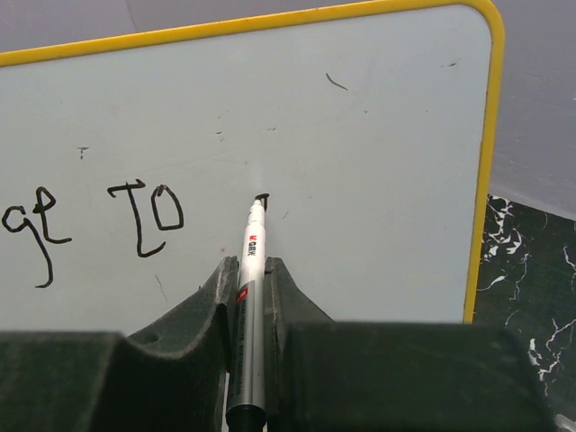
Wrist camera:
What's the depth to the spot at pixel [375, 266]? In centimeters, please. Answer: roughly 22.8 centimeters
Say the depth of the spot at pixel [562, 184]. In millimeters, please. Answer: roughly 440 millimeters
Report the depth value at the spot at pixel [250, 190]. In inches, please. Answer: roughly 8.2 inches
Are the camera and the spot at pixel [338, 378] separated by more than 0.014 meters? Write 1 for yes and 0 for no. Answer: 1
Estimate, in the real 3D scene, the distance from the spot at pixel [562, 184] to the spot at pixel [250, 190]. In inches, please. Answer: roughly 15.7 inches
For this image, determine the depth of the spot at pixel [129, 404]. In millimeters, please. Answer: roughly 32 millimeters
